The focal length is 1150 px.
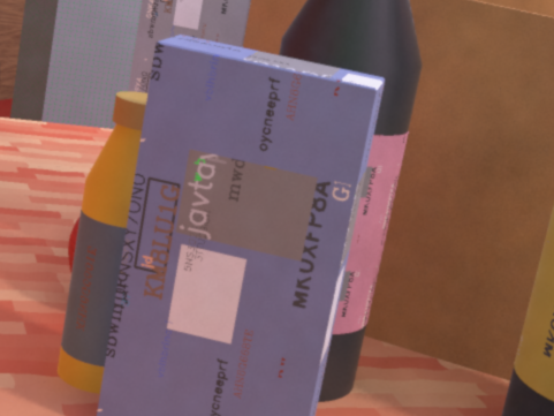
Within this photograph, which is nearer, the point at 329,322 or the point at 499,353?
the point at 329,322

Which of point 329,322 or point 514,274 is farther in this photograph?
point 514,274

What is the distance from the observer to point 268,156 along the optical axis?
0.504 meters

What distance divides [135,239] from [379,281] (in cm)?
23.8

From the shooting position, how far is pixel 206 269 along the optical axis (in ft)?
1.712

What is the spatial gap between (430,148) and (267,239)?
21.2cm

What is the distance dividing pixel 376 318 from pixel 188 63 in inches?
11.07

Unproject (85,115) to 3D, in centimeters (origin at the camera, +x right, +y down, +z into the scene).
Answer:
(-29.6, -14.3, 178.6)

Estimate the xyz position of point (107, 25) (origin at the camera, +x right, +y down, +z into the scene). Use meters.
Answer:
(-0.258, -0.277, 1.753)

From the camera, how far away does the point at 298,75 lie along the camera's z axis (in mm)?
494

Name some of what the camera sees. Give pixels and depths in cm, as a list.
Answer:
- box (235, 249): 51.7 cm

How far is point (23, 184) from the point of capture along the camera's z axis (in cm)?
91.8

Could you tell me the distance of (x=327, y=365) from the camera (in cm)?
61.9

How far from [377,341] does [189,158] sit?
0.858ft

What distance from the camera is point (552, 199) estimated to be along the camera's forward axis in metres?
0.674

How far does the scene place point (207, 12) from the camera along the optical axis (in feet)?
2.368

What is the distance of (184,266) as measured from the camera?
523 millimetres
